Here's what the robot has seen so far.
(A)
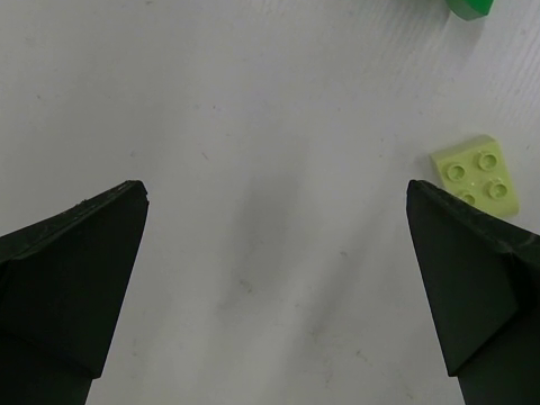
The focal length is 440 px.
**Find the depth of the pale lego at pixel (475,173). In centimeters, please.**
~21.9cm

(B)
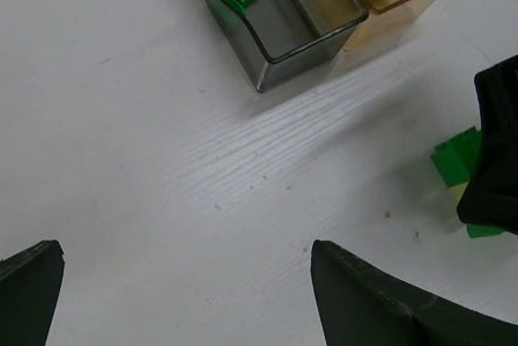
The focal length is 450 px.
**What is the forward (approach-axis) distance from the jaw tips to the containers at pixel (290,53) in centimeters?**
~18.1cm

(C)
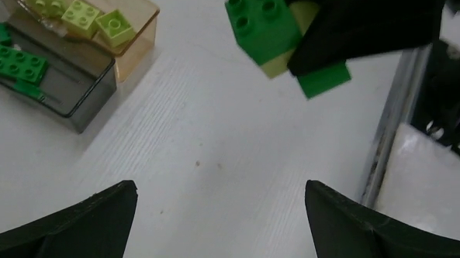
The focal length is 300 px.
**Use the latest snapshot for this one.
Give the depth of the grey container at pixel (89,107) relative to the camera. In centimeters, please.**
~31.5cm

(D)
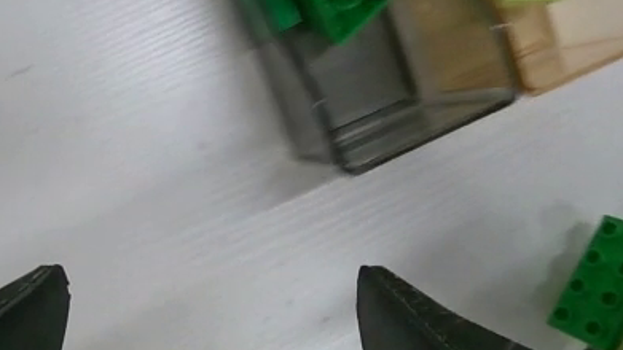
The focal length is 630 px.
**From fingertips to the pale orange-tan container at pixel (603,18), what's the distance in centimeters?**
~28.3cm

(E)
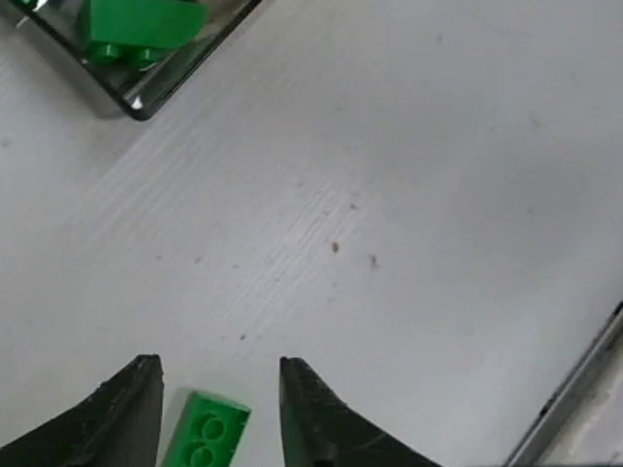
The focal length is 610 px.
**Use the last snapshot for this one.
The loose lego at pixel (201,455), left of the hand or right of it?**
left

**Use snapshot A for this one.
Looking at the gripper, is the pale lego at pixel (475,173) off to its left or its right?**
right

